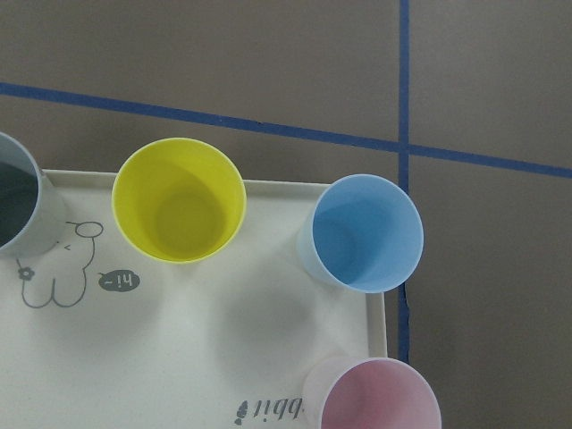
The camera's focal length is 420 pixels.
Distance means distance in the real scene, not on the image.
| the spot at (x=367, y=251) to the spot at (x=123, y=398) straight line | 20.7 centimeters |
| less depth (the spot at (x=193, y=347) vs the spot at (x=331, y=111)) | The spot at (x=193, y=347) |
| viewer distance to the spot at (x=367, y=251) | 32.6 centimeters |
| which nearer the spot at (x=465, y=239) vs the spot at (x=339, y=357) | The spot at (x=339, y=357) |
